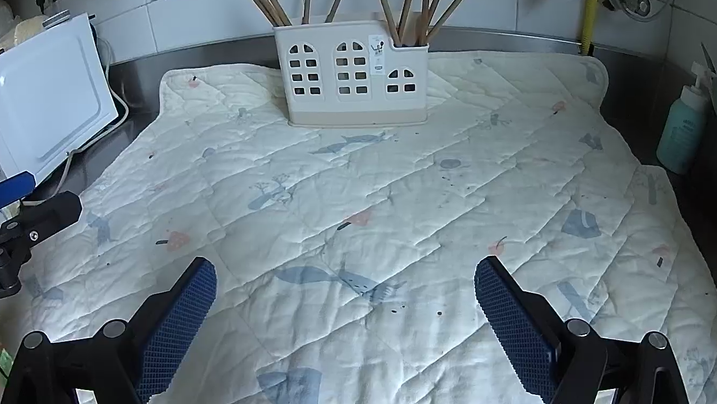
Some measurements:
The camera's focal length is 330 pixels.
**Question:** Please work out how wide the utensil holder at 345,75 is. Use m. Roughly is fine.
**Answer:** 0.19 metres

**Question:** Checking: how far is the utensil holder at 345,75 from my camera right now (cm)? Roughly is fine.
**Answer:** 40 centimetres

